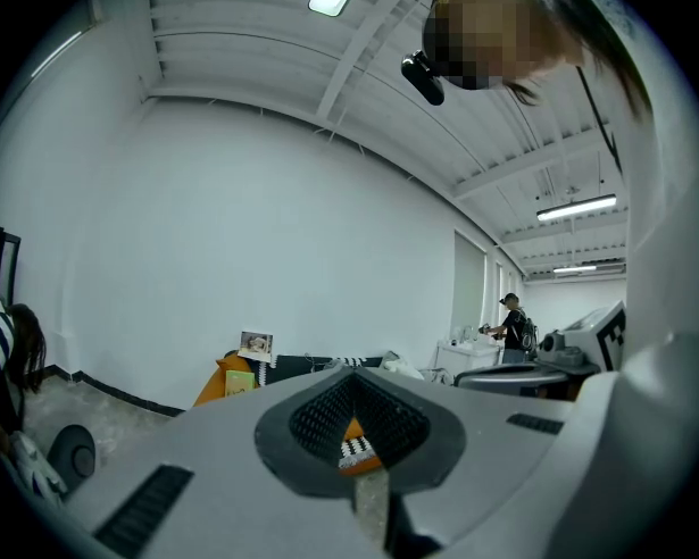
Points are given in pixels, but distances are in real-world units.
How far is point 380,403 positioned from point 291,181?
5.168ft

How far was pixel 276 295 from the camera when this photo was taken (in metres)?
1.180

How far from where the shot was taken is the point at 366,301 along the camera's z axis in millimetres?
1471

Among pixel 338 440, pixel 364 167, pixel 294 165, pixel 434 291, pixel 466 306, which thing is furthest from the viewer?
pixel 466 306

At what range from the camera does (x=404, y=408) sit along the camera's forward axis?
6.0cm

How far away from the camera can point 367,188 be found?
62.30 inches

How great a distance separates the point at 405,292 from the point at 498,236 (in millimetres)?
2526

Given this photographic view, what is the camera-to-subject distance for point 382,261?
5.157 ft

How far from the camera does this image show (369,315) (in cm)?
147.5

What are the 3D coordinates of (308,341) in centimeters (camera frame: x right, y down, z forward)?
(-31.2, 47.1, 124.3)

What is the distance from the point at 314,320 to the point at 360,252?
69.6 cm

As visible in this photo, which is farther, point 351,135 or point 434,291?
point 434,291

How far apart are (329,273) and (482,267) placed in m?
2.763

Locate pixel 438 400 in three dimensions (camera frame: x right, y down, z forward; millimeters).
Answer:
(38, 52, 59)

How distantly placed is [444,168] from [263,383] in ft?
9.082

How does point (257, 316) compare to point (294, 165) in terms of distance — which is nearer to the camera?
point (257, 316)

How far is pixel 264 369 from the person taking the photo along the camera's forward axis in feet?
3.331

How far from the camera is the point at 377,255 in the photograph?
155.8 centimetres

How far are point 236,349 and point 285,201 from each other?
1.162m

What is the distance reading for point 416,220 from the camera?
1.823 metres

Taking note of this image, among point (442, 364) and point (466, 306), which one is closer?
point (442, 364)

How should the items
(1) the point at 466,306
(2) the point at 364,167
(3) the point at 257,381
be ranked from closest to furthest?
(3) the point at 257,381 → (2) the point at 364,167 → (1) the point at 466,306

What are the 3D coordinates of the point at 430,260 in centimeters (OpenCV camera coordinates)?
(93.1, -21.9, 185.9)
